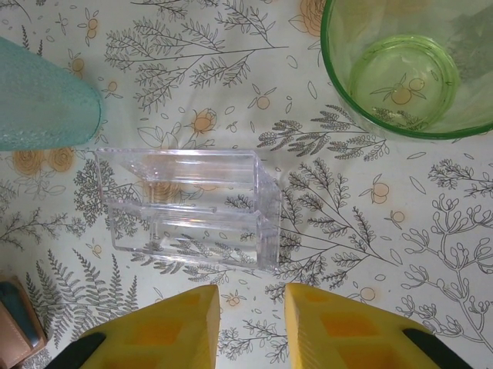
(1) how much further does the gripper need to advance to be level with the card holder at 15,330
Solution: The card holder at 15,330 is 11.7 cm ahead.
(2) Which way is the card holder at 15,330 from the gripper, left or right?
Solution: Hmm, left.
